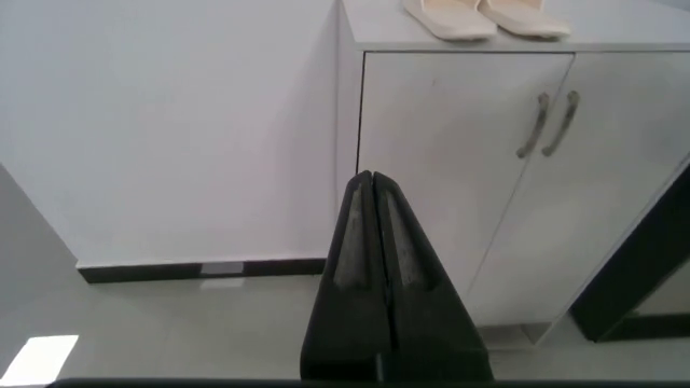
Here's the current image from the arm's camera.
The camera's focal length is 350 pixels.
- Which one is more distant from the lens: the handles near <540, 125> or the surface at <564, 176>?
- The surface at <564, 176>
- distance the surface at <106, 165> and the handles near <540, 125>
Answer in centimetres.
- 56.1 cm
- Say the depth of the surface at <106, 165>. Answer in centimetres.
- 51.2 cm
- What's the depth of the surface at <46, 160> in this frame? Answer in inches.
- 19.6 in
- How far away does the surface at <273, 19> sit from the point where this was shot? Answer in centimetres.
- 39.0 cm
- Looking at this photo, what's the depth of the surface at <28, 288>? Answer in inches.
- 26.2 in
